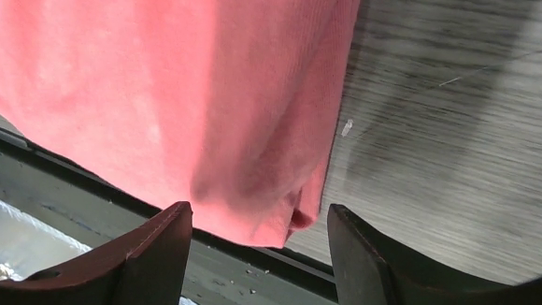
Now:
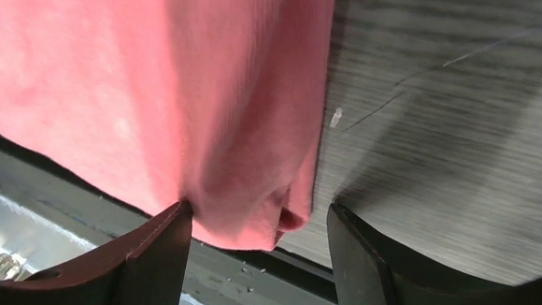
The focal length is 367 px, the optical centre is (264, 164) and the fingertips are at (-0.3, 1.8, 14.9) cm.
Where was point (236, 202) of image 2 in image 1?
[261, 200]
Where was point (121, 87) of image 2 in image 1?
[161, 97]
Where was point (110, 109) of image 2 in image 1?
[146, 117]
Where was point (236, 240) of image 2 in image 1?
[253, 237]
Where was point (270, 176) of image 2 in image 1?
[293, 176]
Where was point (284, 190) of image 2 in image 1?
[297, 191]
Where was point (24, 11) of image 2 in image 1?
[79, 29]
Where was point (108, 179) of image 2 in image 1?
[134, 180]
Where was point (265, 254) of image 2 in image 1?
[267, 255]
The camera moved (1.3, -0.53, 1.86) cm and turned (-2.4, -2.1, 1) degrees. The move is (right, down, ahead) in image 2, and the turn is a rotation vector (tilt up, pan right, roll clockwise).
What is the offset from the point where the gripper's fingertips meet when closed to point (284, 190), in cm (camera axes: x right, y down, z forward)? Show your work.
Same point in image 1: (297, 191)
Lens distortion: small
With the camera's turn undone = (297, 191) rotated by (2.4, 2.1, -1) degrees = (311, 175)
Shift in x = 311 − 284 = 27 px
Pixels from centre = 311 − 264 = 47 px
Depth = (focal length × move right − pixels from centre × move ahead) ÷ shift = (367 × 1.3 − 47 × 1.86) ÷ 27 = (477.1 − 87.42) ÷ 27 = 389.68 ÷ 27 = 14.4 cm
Right of the camera = (x − centre x) × depth ÷ focal length = (284 − 264) × 14.4 ÷ 367 = 0.8 cm
Down from the camera = (y − centre y) × depth ÷ focal length = (190 − 164) × 14.4 ÷ 367 = 1.0 cm
From the fingertips = (right, down, depth) − fingertips = (0.8, 1.0, 14.4) − (-0.3, 1.8, 14.9) = (1.1, -0.8, -0.5) cm
If I closed now, would that point be between the fingertips? yes
